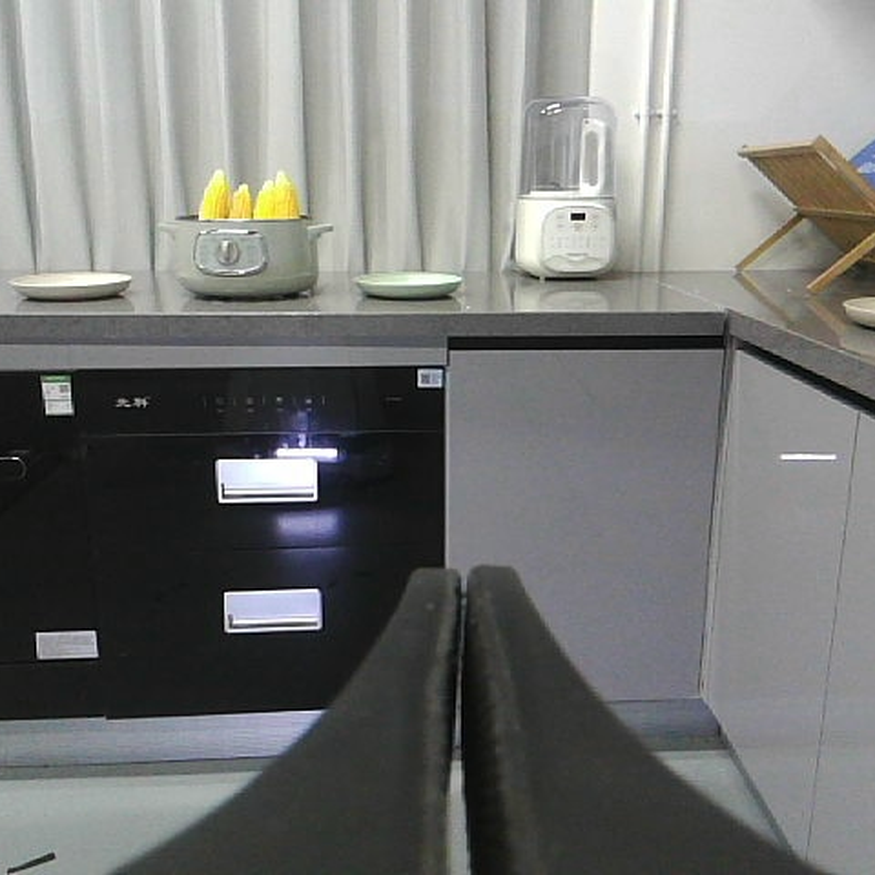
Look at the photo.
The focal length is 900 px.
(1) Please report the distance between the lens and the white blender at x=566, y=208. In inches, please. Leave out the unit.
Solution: 71.5
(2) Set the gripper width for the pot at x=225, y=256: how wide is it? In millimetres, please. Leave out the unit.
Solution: 125
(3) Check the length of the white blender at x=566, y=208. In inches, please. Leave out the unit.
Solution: 14.1
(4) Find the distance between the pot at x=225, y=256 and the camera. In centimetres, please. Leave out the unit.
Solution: 147.9
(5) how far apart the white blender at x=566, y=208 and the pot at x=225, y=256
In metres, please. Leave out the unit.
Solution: 0.699
